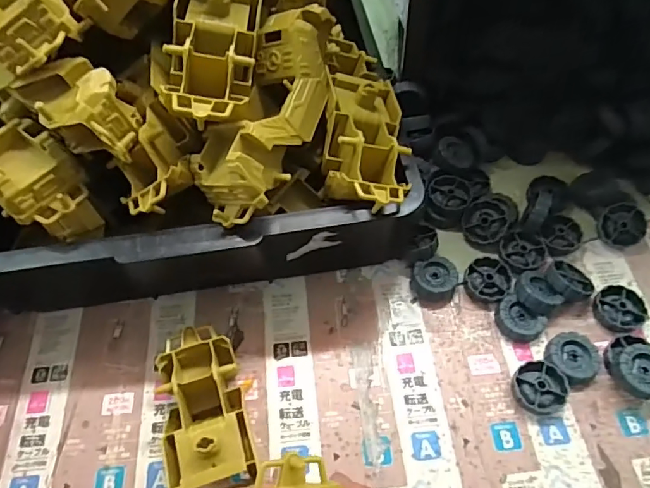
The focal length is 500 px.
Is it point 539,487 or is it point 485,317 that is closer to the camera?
point 539,487

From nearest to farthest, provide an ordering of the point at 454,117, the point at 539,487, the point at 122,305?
1. the point at 539,487
2. the point at 122,305
3. the point at 454,117

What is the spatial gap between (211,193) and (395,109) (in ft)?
0.515

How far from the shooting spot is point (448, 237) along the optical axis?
46.7 cm

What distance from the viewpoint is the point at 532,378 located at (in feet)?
1.255

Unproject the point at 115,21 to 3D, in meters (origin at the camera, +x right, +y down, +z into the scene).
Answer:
(-0.138, -0.147, 0.332)

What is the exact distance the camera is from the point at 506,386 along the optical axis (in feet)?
1.271

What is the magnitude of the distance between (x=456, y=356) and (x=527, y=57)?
0.296m

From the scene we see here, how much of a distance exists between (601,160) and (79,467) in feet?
1.704

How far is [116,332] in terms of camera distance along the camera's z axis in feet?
1.374

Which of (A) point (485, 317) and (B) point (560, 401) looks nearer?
(B) point (560, 401)

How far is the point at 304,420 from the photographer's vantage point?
0.378m

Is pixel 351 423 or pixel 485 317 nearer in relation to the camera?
pixel 351 423

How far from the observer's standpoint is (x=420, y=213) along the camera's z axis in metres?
0.468

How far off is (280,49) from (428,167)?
0.184 m

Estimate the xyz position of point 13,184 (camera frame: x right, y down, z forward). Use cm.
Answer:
(-19.5, -3.7, 31.5)

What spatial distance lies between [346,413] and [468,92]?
32.5 centimetres

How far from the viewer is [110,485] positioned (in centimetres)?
35.4

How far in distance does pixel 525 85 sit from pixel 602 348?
0.841 ft

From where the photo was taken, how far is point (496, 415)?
37.7cm

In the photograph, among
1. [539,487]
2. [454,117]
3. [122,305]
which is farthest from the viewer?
[454,117]

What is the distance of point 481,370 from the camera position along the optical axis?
396 mm

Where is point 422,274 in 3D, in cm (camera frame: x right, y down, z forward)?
(8.3, 2.5, 42.6)
